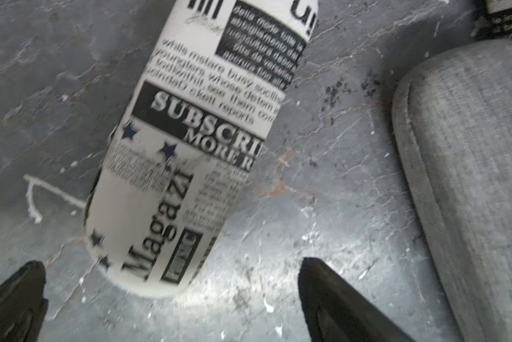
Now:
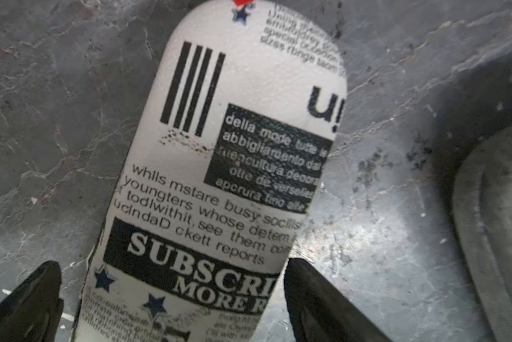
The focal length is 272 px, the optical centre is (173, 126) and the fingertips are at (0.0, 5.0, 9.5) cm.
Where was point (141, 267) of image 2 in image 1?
[161, 119]
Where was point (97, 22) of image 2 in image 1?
out of view
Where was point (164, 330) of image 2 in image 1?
[173, 172]
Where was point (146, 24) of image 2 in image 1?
out of view
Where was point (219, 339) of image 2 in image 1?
[215, 186]
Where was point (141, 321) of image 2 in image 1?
[156, 164]
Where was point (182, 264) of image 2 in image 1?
[192, 118]
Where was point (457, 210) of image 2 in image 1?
[395, 118]
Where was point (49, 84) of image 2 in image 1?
[91, 4]
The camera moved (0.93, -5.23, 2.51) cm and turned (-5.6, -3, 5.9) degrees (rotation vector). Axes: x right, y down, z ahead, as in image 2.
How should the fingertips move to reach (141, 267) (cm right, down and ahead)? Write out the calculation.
Same point in image 1: (161, 119)
Lens distortion: small
Without the rotation = (161, 119) rotated by (5.6, 3, -5.9) degrees = (173, 93)
Parallax in y = 93 − 267 = -174 px
Pixels from centre = 93 − 126 = -33 px
Depth = (focal length × move down − pixels from centre × move ahead) / parallax = (272 × (-5.23) − (-33) × 2.51) / (-174) = (-1422.56 − (-82.83)) / (-174) = -1339.73 / (-174) = 7.7 cm
Right of the camera ≈ -0.9 cm
Down from the camera ≈ 3.8 cm
Offset = (right, down, depth) − fingertips = (-0.9, 3.8, 7.7) − (0.0, 5.0, 9.5) = (-0.9, -1.2, -1.8) cm
Would the fingertips close on that exact spot? no
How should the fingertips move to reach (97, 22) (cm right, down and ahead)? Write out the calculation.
Same point in image 1: out of view, so can't triangulate
Estimated depth ≈ 10.6 cm
Right of the camera ≈ -3.0 cm
Down from the camera ≈ -3.8 cm
Offset = (right, down, depth) − fingertips = (-3.0, -3.8, 10.6) − (0.0, 5.0, 9.5) = (-3.0, -8.8, 1.1) cm
Would the fingertips close on that exact spot? no
